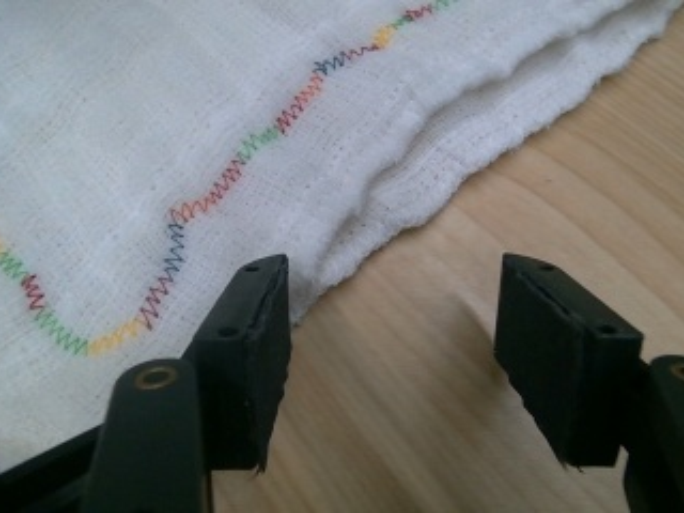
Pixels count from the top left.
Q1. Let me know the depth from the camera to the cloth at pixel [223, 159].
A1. Around 11.8 cm.

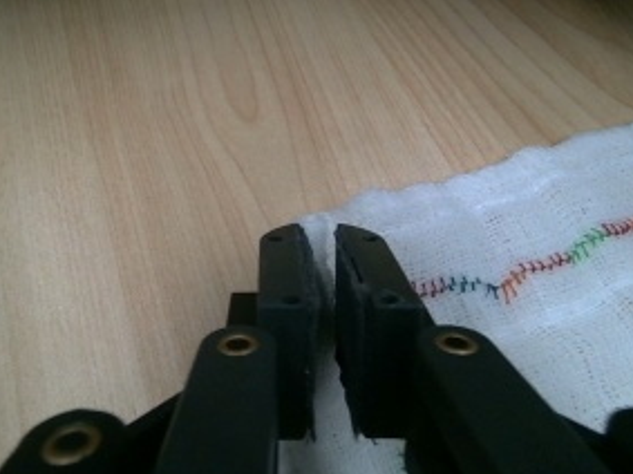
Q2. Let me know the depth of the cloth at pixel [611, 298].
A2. Around 11.0 cm.

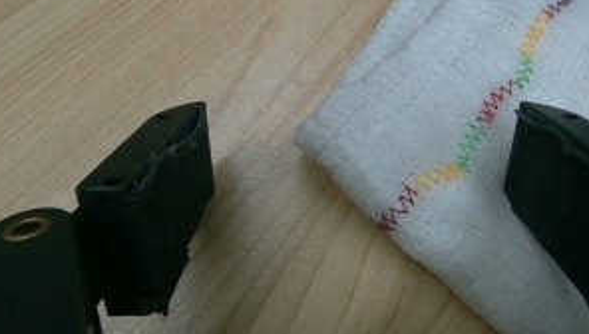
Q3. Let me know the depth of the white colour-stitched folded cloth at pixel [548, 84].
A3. Around 9.3 cm.

